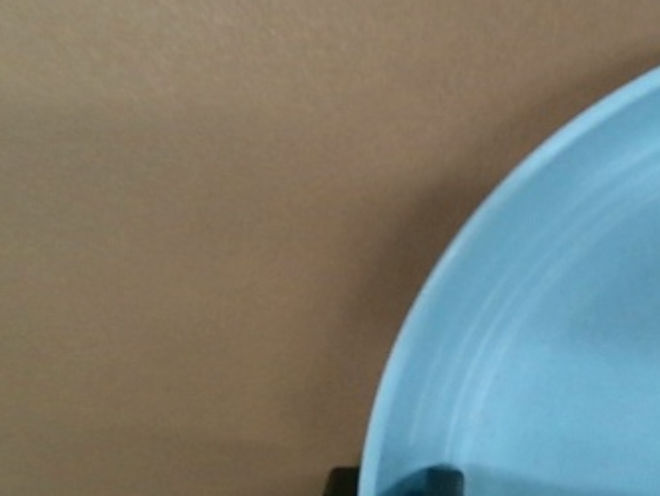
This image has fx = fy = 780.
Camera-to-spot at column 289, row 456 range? 170 millimeters.
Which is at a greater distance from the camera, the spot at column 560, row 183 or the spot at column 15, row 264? The spot at column 15, row 264.
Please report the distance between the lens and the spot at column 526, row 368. 147 millimeters.
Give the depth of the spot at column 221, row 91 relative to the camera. 159 millimeters.
